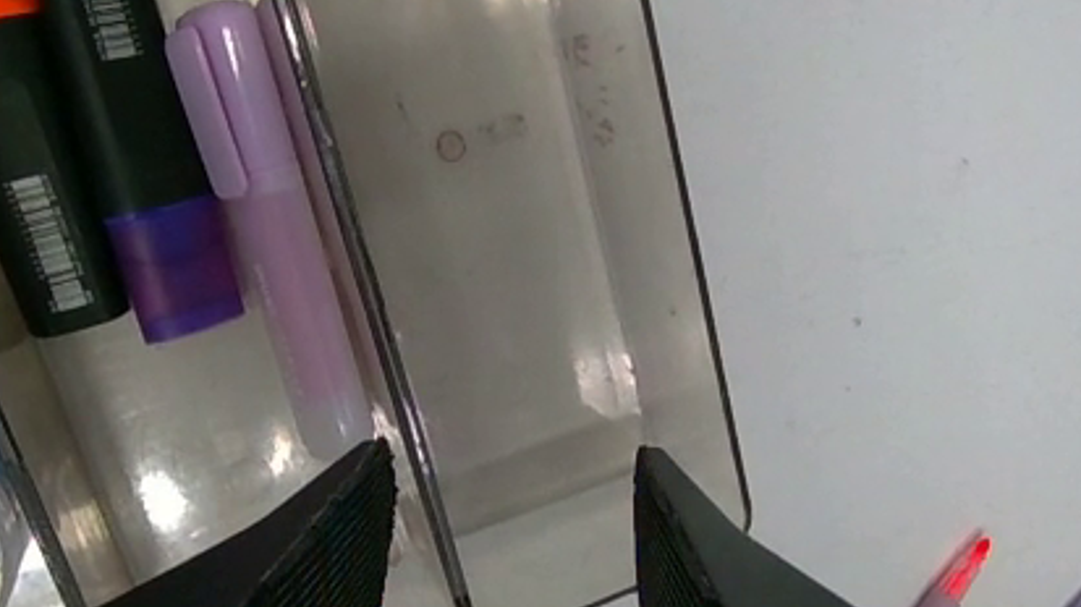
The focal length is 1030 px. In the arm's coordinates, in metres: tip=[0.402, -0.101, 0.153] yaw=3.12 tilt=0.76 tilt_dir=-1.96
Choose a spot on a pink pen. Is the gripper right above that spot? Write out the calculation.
Pink pen: pixel (218, 56)
Where the gripper would land: (402, 353)
Error right in the image ≈ -0.036 m
Error up in the image ≈ 0.066 m
Image right, in the arm's axes = (cos(yaw), sin(yaw)) = (cos(3.12), sin(3.12)) = (-1.000, 0.022)
Image up, in the arm's axes = (-sin(yaw), cos(yaw)) = (-0.022, -1.000)
Move = error right × image right + error up × image up = -0.036 × (-1.000, 0.022) + 0.066 × (-0.022, -1.000) = (0.035, -0.067) m
Goal = tip + move = (0.402, -0.101) + (0.035, -0.067) = (0.437, -0.168) m
Distance to move = √(0.035² + (-0.067)²) = 0.076 m
Lined up (within 0.02 m)? 0.076 ≥ 0.02, so no
